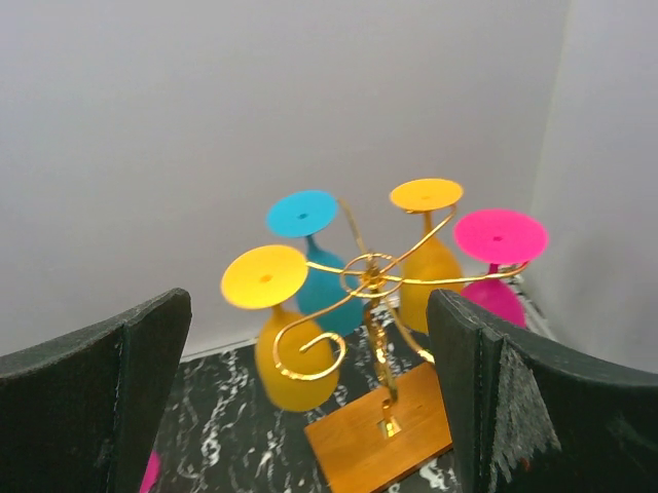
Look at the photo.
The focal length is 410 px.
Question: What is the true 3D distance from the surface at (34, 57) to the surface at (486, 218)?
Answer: About 0.516 meters

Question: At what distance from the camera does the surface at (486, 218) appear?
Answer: About 0.366 meters

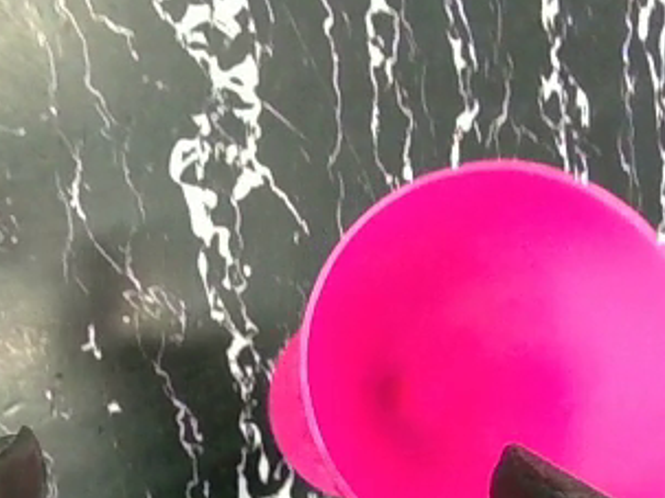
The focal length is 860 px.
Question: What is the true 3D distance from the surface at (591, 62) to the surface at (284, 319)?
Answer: About 0.300 meters

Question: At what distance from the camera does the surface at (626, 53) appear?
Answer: About 0.638 meters

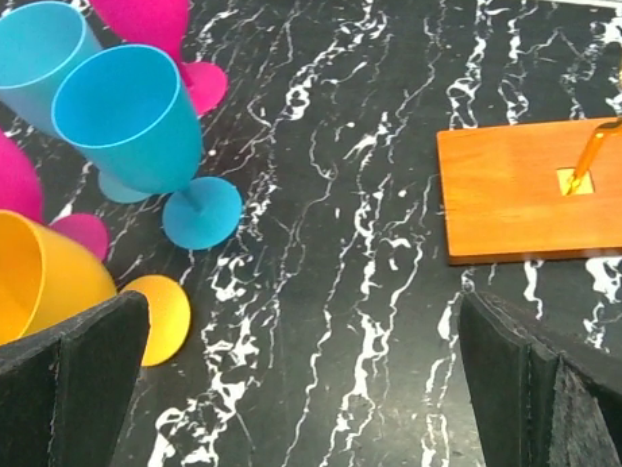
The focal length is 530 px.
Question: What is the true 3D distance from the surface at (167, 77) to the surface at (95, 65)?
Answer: About 0.049 meters

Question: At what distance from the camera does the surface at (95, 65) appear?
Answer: About 0.362 meters

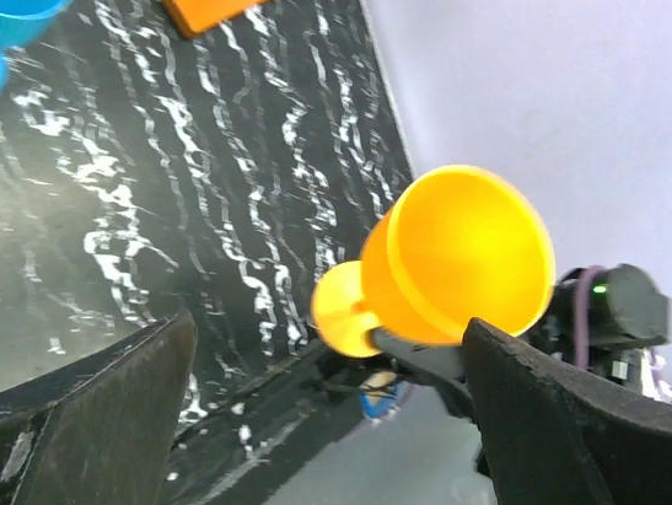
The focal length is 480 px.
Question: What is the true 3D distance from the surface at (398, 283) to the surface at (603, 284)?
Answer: About 0.221 meters

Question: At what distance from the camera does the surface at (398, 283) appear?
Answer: About 0.217 meters

